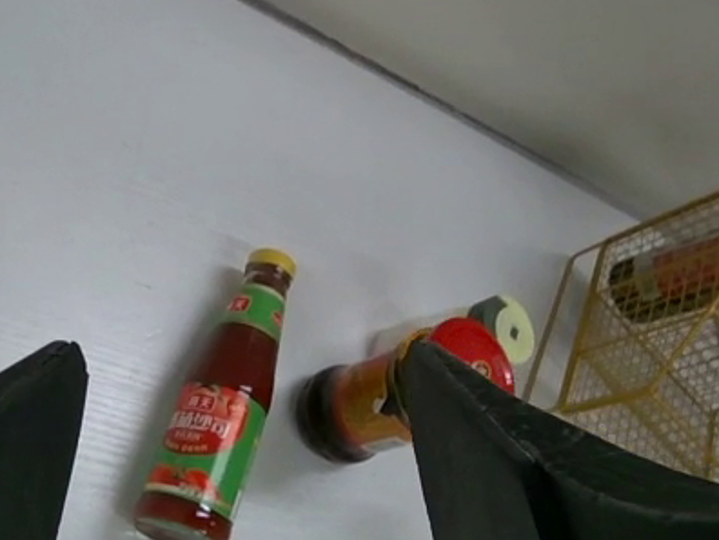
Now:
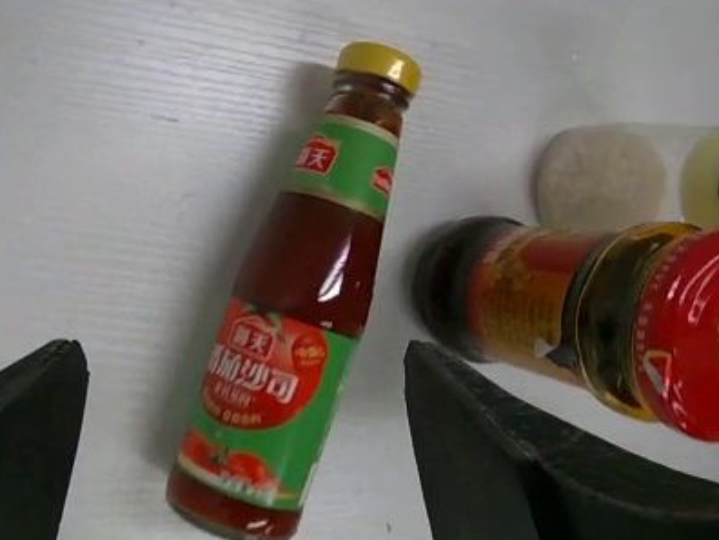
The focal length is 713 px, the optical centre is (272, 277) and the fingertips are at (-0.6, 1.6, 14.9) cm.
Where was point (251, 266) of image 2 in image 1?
[198, 364]
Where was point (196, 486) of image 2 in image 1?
[162, 497]
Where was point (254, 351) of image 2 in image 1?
[202, 407]
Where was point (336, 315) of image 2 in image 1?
[253, 389]
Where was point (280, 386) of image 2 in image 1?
[219, 427]
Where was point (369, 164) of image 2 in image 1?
[269, 308]
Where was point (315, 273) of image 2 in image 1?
[238, 365]
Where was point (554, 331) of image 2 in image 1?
[383, 392]
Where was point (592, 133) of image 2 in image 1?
[399, 325]
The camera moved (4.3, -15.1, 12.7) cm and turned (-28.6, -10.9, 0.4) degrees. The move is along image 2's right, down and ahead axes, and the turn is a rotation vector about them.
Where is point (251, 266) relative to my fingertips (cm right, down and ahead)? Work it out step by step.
In image 1: (198, 364)
Lens distortion: small
With the camera's turn undone = (198, 364) rotated by (28.6, 10.9, -0.4) degrees = (336, -7)
Shift in y = -7 - 266 = -273 px
Pixels from centre = -7 - 277 = -284 px
Depth = (focal length × move down - pixels from centre × move ahead) / shift = (713 × (-15.1) - (-284) × 12.7) / (-273) = (-10766.3 - (-3606.8)) / (-273) = -7159.5 / (-273) = 26.2 cm
Right of the camera = (x - centre x) × depth / focal length = (251 - 272) × 26.2 / 713 = -0.8 cm
Down from the camera = (y - centre y) × depth / focal length = (266 - 277) × 26.2 / 713 = -0.4 cm
Offset = (right, down, depth) - fingertips = (-0.8, -0.4, 26.2) - (-0.6, 1.6, 14.9) = (-0.2, -2.0, 11.3) cm
Between the fingers? no
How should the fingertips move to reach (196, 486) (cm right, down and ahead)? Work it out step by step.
In image 1: (162, 497)
Lens distortion: small
With the camera's turn undone = (162, 497) rotated by (28.6, 10.9, -0.4) degrees = (303, 131)
Shift in y = 131 - 486 = -355 px
Pixels from centre = 131 - 277 = -146 px
Depth = (focal length × move down - pixels from centre × move ahead) / shift = (713 × (-15.1) - (-146) × 12.7) / (-355) = (-10766.3 - (-1854.2)) / (-355) = -8912.1 / (-355) = 25.1 cm
Right of the camera = (x - centre x) × depth / focal length = (196 - 272) × 25.1 / 713 = -2.7 cm
Down from the camera = (y - centre y) × depth / focal length = (486 - 277) × 25.1 / 713 = 7.4 cm
Offset = (right, down, depth) - fingertips = (-2.7, 7.4, 25.1) - (-0.6, 1.6, 14.9) = (-2.1, 5.8, 10.2) cm
Between the fingers? no
